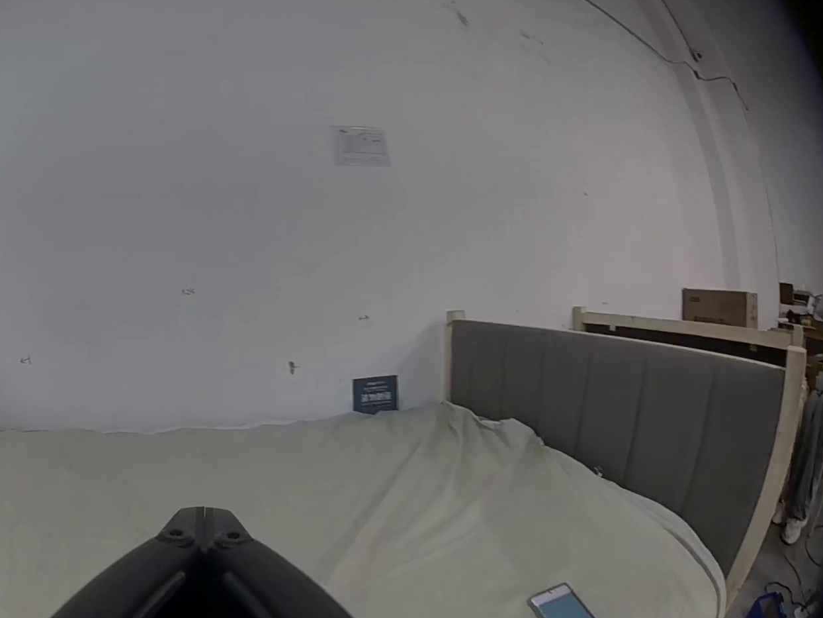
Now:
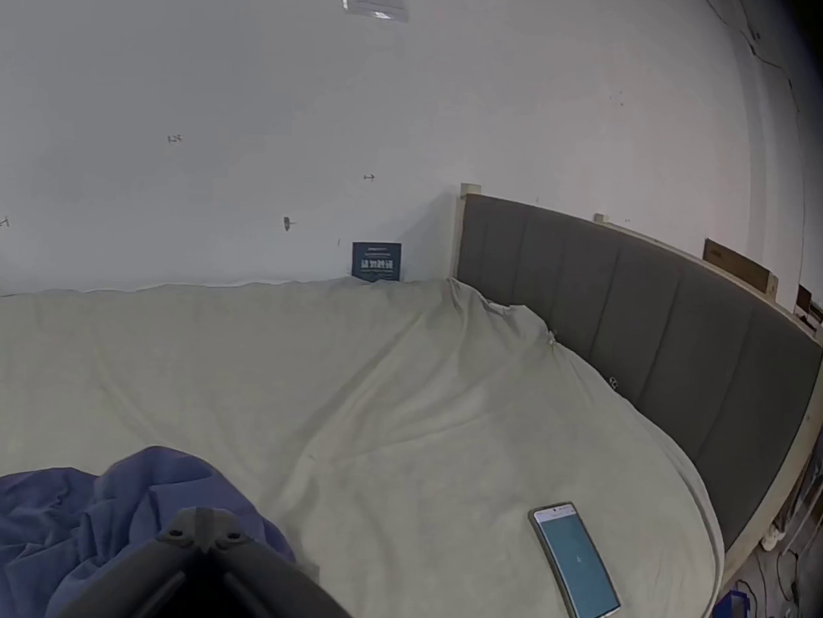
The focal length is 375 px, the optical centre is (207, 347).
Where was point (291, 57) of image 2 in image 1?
[289, 212]
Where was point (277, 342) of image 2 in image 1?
[292, 483]
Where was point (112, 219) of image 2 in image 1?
[130, 366]
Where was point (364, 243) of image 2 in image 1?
[363, 379]
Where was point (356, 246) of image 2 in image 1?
[356, 383]
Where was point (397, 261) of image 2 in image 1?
[394, 392]
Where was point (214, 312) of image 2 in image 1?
[231, 457]
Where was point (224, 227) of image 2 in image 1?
[234, 374]
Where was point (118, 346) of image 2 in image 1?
[146, 490]
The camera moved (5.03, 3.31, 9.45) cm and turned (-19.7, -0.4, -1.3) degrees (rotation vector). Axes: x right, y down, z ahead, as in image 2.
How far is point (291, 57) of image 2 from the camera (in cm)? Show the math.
In image 1: (289, 212)
Lens distortion: too large to triangulate
Depth ≈ 91.3 cm
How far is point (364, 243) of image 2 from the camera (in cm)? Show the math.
In image 1: (363, 379)
Lens distortion: too large to triangulate
Depth ≈ 115.0 cm
